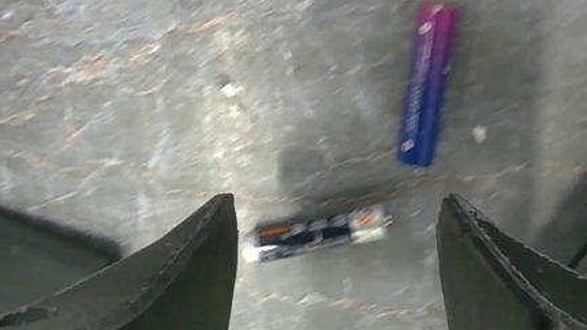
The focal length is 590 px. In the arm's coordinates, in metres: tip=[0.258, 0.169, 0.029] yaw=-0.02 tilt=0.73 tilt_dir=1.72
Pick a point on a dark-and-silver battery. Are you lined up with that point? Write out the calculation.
Dark-and-silver battery: pixel (280, 240)
Spot straight below the gripper: (350, 185)
Error right in the picture ≈ -0.020 m
Error up in the picture ≈ -0.015 m
Picture right, in the arm's axes = (cos(yaw), sin(yaw)) = (cos(-0.02), sin(-0.02)) = (1.000, -0.020)
Picture up, in the arm's axes = (-sin(yaw), cos(yaw)) = (0.020, 1.000)
Move = error right × picture right + error up × picture up = -0.020 × (1.000, -0.020) + (-0.015) × (0.020, 1.000) = (-0.020, -0.015) m
Goal = tip + move = (0.258, 0.169) + (-0.020, -0.015) = (0.238, 0.154) m
Length of the move = √((-0.020)² + (-0.015)²) = 0.025 m
Lined up (within 0.02 m)? 0.025 ≥ 0.02, so no
